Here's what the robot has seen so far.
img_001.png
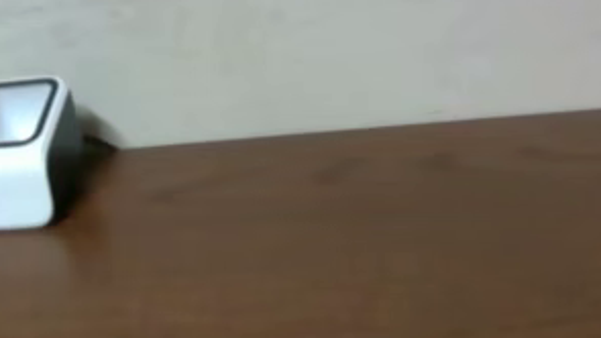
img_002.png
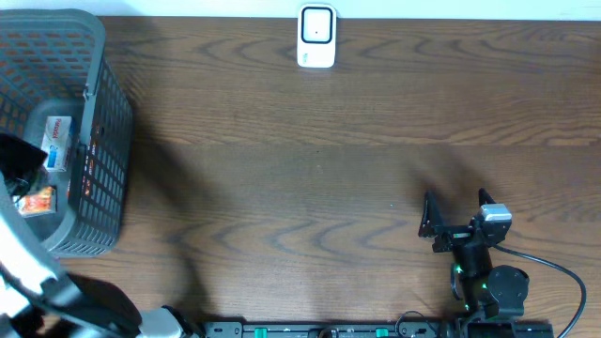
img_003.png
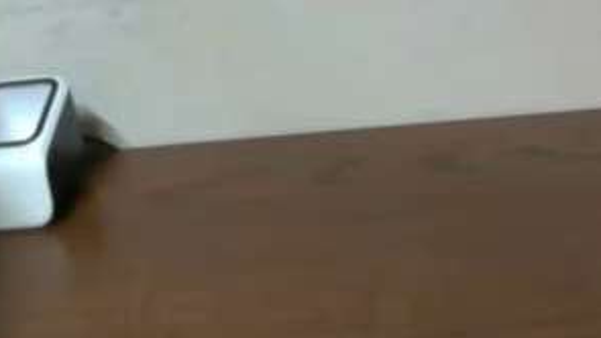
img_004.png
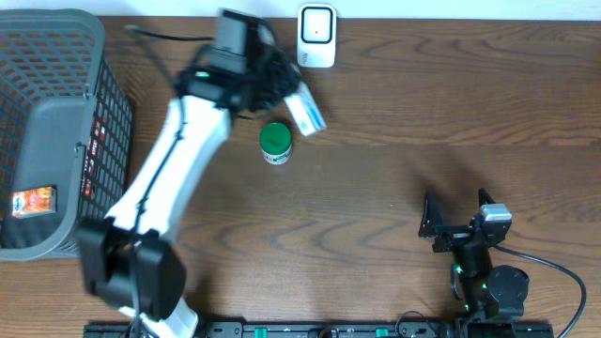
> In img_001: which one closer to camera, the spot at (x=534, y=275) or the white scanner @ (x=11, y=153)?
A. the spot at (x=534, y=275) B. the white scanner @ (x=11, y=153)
A
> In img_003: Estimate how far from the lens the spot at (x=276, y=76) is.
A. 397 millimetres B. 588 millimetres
B
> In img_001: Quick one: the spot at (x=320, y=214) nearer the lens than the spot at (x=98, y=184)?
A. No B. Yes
B
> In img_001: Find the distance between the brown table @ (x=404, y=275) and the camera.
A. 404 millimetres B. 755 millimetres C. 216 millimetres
A
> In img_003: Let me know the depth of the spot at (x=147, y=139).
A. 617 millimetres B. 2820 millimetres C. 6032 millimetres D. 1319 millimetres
A
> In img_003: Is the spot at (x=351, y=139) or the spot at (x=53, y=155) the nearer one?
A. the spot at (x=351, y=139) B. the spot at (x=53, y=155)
B
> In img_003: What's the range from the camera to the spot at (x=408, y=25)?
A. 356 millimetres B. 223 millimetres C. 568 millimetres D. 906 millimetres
C
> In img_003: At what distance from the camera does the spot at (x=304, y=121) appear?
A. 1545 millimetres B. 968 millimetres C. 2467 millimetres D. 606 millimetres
D
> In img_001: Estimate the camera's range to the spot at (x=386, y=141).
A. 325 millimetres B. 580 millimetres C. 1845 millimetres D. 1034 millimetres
B
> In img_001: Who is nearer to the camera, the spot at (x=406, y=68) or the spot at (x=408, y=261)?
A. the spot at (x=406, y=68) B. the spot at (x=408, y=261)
B
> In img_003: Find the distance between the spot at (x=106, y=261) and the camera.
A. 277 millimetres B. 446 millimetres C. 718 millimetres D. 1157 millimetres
B
